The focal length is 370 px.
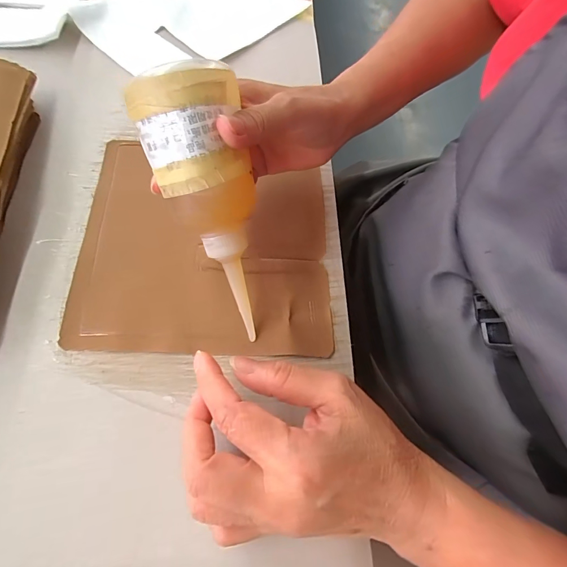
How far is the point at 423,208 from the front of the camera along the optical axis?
0.307m

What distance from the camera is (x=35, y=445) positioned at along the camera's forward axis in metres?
0.230

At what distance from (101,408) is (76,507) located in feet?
0.177

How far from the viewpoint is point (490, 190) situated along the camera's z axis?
211 mm

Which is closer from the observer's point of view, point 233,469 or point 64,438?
point 233,469

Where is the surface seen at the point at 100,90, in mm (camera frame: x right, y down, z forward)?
(-187, -197, 344)

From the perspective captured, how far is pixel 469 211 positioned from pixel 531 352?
0.275ft

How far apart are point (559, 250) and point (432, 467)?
0.433 ft

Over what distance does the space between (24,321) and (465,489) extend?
11.67 inches

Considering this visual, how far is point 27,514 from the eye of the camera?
8.61 inches

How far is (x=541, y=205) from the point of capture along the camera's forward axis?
0.190 meters

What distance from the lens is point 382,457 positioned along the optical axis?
20.3cm

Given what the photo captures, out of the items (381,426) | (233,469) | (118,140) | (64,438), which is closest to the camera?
(233,469)

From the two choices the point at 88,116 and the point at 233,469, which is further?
the point at 88,116

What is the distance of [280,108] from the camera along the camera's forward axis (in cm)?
22.0

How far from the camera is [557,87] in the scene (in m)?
0.183

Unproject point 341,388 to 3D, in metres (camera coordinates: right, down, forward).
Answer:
(0.031, 0.056, 0.212)

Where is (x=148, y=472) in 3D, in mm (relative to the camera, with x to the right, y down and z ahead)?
(-84, 115, 235)

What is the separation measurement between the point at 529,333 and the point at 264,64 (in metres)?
0.395

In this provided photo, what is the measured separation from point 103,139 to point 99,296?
154 millimetres

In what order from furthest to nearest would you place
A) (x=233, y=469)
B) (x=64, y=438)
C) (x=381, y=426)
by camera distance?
1. (x=64, y=438)
2. (x=381, y=426)
3. (x=233, y=469)

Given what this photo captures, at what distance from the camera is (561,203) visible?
179 millimetres

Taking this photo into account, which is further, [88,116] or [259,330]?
[88,116]
